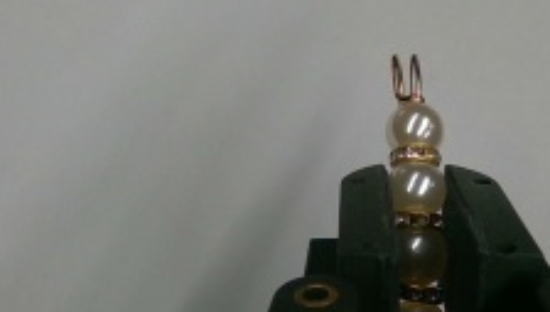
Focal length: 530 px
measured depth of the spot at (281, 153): 0.200 metres
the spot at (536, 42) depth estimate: 0.207 metres
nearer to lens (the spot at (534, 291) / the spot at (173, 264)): The spot at (534, 291)
